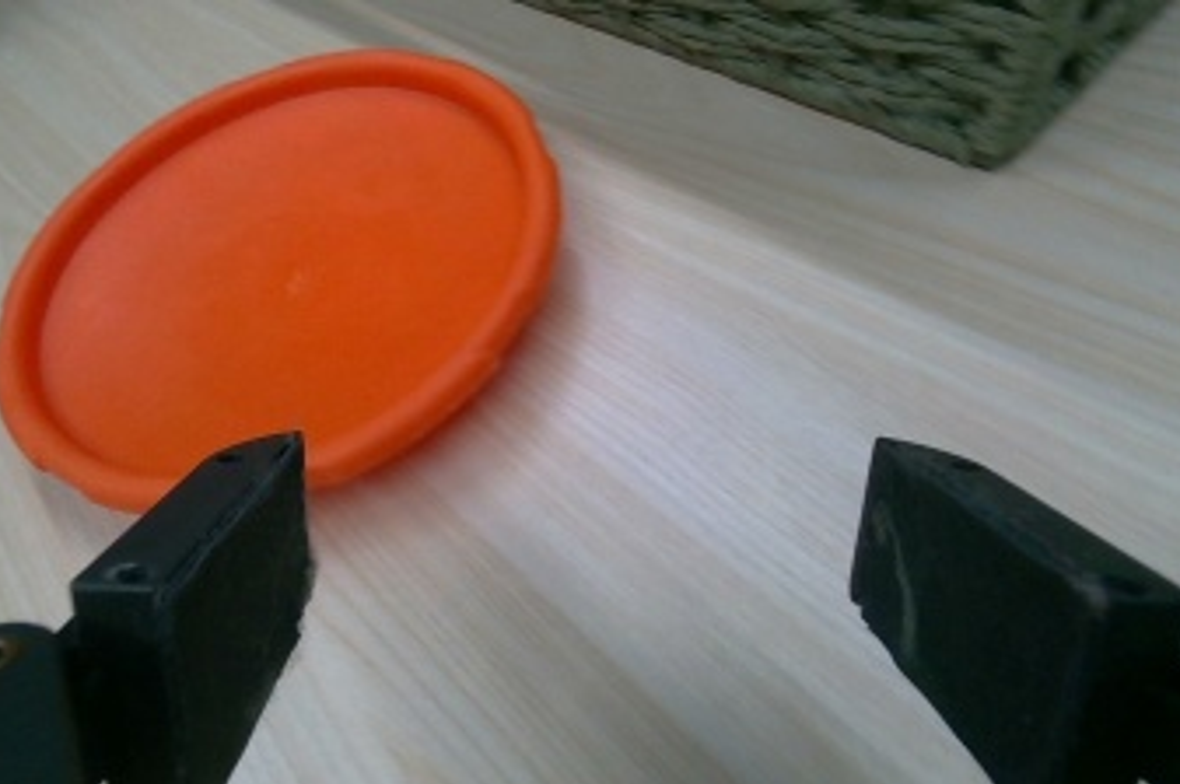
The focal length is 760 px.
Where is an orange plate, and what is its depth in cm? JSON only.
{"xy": [281, 274], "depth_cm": 20.9}
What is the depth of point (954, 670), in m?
0.078
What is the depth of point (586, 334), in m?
0.178
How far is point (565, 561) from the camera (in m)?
0.150
